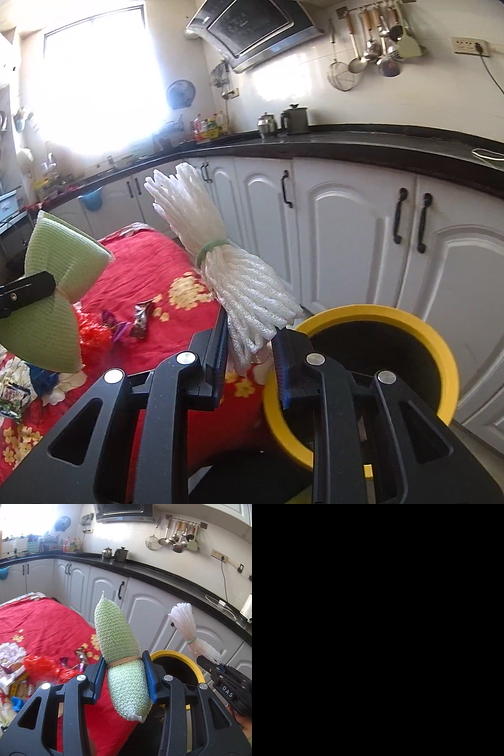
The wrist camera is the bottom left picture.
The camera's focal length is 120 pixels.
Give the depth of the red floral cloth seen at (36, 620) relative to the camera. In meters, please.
Approximately 0.346m.
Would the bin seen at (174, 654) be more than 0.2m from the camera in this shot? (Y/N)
Y.
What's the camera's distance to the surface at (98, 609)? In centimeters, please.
Approximately 11.4cm.
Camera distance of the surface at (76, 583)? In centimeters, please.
Approximately 105.6cm.
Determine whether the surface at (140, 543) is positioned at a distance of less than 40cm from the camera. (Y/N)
N.
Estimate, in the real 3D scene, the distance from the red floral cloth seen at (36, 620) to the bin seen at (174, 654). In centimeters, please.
Approximately 57.2cm.
